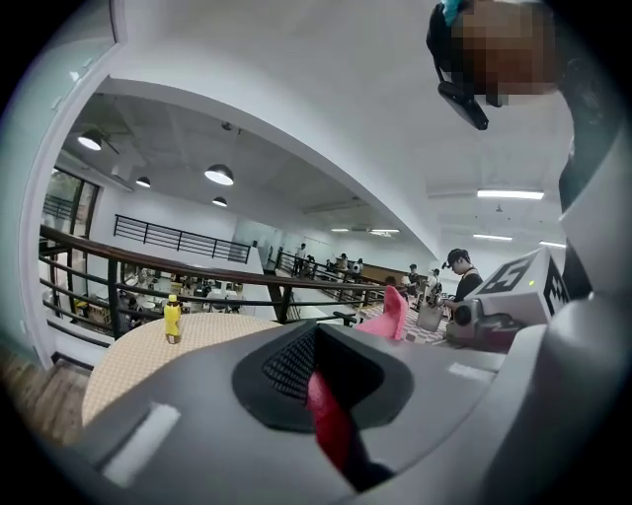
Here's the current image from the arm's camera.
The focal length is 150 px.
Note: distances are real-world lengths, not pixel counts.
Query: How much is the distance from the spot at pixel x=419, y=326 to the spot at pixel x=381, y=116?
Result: 9.3 ft.
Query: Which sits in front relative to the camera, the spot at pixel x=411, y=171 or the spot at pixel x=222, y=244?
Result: The spot at pixel x=411, y=171.
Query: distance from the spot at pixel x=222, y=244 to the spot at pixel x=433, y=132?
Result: 23.7 ft.
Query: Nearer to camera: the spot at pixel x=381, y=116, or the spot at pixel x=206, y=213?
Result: The spot at pixel x=381, y=116.
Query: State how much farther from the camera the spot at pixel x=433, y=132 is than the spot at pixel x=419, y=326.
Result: 1.6 ft.
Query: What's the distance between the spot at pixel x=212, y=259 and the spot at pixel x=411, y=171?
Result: 23.1 ft.
